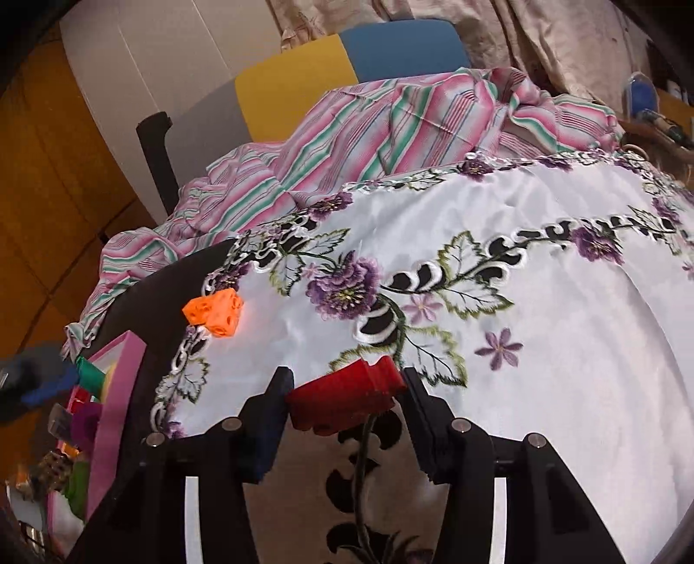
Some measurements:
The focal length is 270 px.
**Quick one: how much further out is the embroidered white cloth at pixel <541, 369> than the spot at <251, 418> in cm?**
3.4

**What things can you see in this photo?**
Gripper, red object, orange object, embroidered tablecloth, striped cloth, chair, box of small items, curtain

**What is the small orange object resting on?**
The small orange object is resting on the white embroidered tablecloth.

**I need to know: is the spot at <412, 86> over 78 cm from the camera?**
No.

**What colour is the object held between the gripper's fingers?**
The object in the gripper is red.

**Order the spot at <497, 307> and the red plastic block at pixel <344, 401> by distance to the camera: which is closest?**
red plastic block at pixel <344, 401>

